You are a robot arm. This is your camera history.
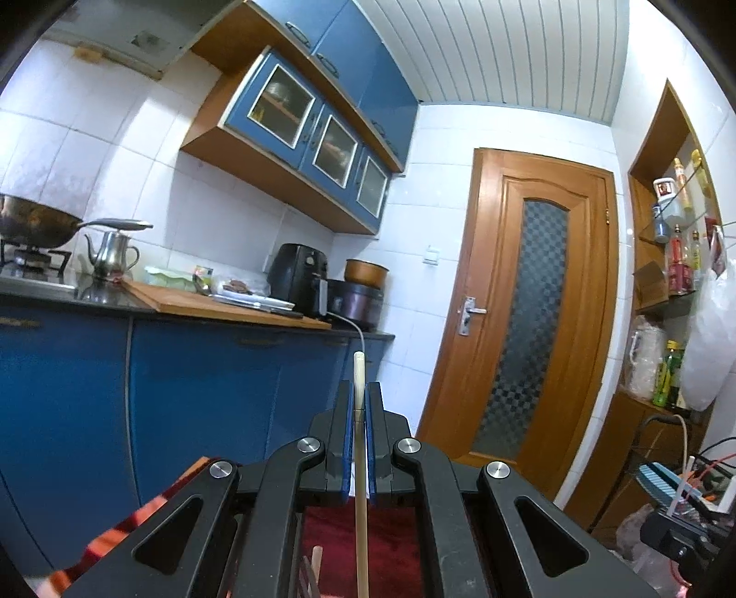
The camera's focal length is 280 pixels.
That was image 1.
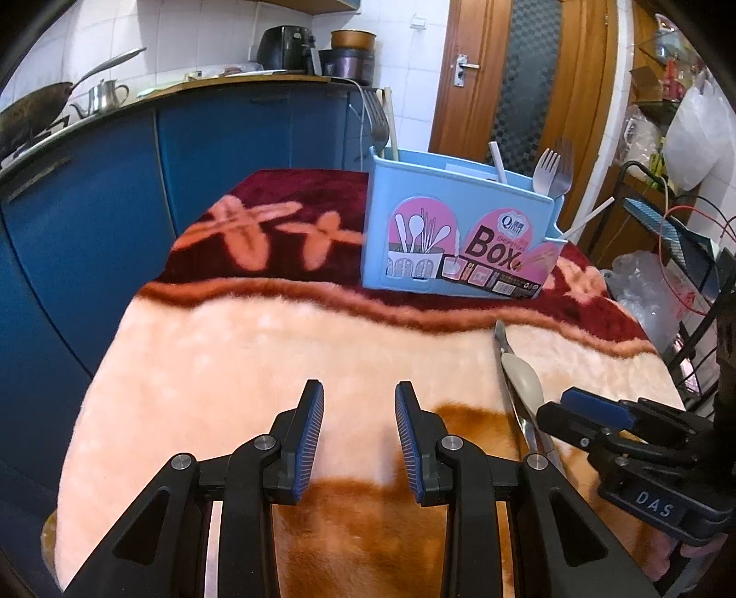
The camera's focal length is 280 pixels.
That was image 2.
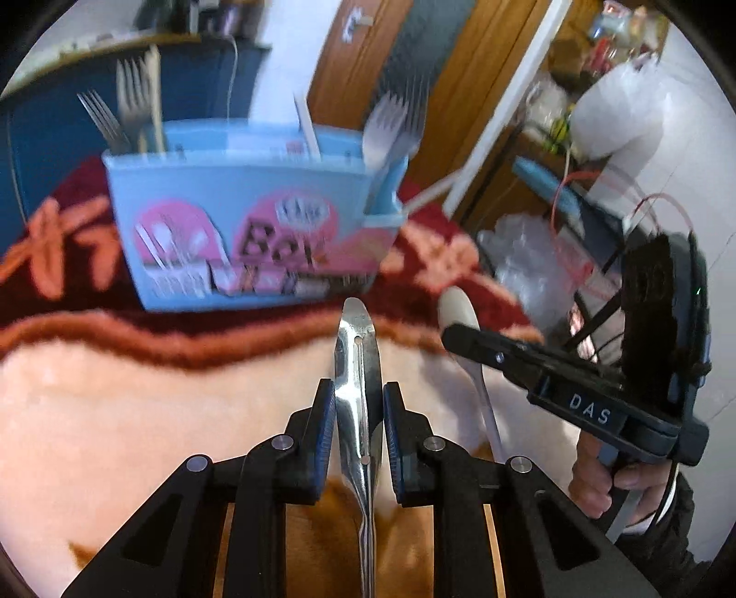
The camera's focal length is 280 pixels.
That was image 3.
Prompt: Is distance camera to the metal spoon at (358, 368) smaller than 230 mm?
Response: yes

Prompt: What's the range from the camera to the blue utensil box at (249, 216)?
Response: 133 mm

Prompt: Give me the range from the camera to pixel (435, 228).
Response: 341 mm

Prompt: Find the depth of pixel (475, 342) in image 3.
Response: 152 mm

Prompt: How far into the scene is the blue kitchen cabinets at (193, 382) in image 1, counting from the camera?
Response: 565 mm

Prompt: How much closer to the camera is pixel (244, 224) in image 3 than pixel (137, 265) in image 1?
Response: 622 mm

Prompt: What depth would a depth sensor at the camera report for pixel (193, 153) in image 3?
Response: 138 mm

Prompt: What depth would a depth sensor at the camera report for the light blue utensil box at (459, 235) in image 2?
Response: 199 mm

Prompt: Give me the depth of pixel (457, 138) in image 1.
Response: 1416 mm

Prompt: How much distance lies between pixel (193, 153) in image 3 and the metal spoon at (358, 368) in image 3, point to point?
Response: 168 mm

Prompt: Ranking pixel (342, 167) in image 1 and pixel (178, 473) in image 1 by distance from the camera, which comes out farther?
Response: pixel (342, 167) in image 1

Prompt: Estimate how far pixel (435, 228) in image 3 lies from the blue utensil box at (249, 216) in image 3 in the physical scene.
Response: 264 mm

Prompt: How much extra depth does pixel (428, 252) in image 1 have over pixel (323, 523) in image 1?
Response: 1159 mm

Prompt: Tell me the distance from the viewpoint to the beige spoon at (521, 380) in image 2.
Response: 167 mm

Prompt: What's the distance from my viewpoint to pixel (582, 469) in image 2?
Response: 124 mm

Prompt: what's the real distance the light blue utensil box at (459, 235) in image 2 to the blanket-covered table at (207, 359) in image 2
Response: 198 mm

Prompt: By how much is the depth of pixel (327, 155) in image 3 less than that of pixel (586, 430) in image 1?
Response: 788 mm

